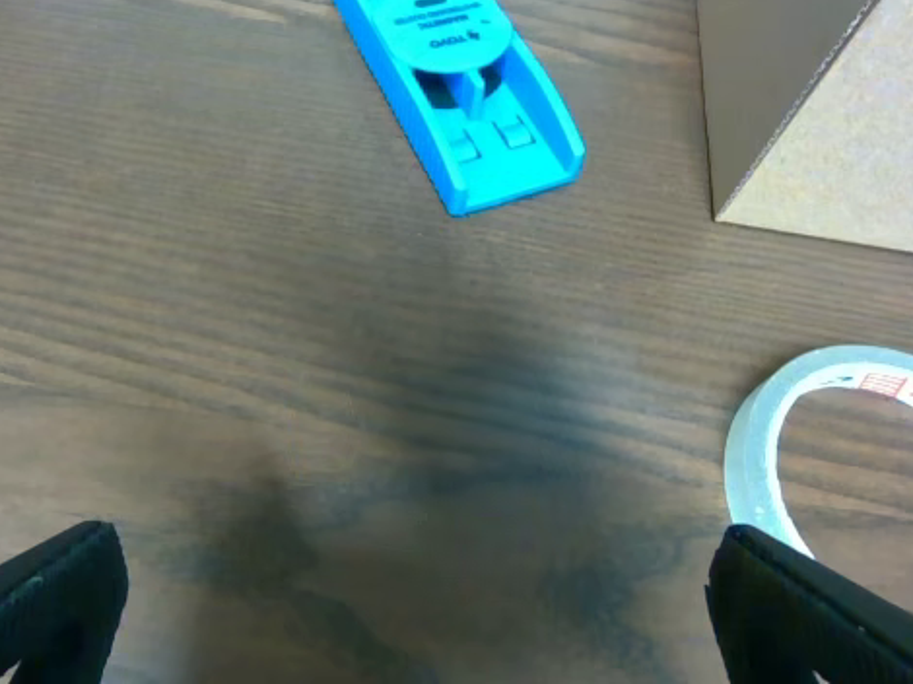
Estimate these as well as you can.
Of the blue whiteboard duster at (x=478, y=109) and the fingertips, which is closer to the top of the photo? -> The blue whiteboard duster at (x=478, y=109).
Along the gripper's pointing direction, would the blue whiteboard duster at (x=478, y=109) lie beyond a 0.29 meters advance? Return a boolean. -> False
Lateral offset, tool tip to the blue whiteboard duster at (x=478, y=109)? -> 2.5 centimeters right.
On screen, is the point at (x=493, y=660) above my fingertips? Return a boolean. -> False.
